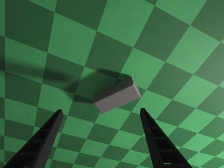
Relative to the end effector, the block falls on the right.
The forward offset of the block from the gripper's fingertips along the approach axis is 0.02 m.
